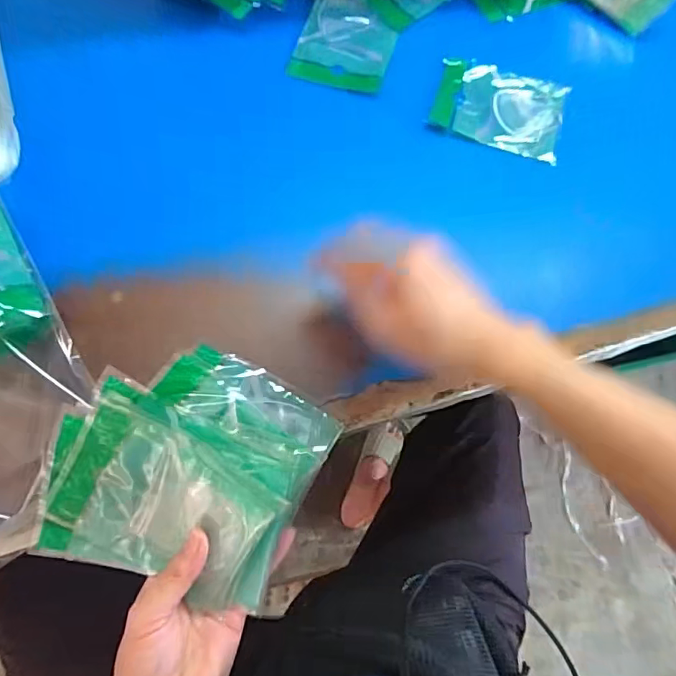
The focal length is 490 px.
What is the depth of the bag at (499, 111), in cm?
51.3
